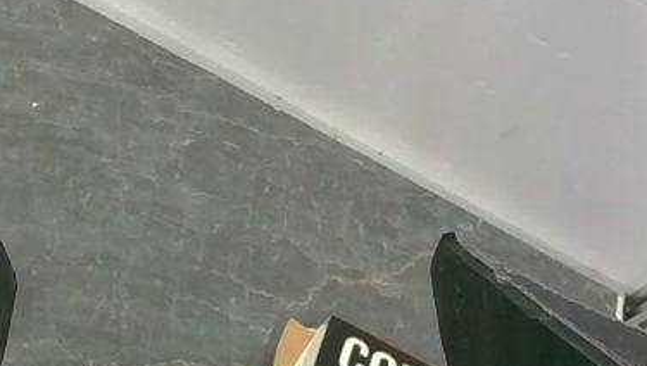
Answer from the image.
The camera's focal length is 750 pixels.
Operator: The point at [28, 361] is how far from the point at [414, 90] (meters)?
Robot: 0.381 m.
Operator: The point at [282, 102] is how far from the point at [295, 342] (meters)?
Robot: 0.245 m.
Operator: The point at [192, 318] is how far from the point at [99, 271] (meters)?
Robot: 0.076 m.
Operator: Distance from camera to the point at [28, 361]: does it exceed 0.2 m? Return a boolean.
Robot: True
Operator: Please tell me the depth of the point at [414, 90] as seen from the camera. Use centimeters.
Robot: 65.4 cm.
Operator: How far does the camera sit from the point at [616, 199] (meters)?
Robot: 0.675 m.
